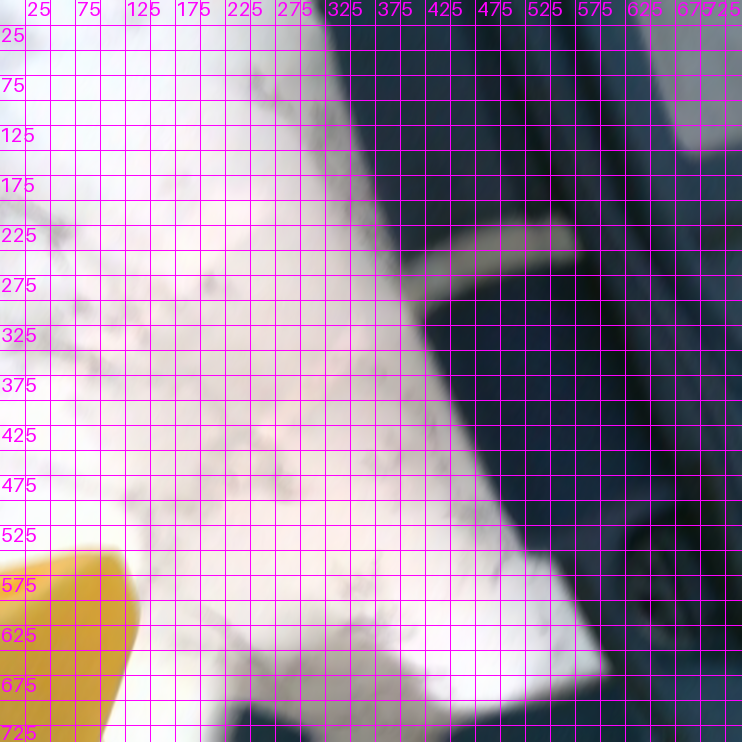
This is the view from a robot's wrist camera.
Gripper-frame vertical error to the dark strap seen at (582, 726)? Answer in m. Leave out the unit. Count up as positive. -0.111
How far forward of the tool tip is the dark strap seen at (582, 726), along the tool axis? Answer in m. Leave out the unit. 0.055
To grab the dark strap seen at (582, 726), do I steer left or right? right
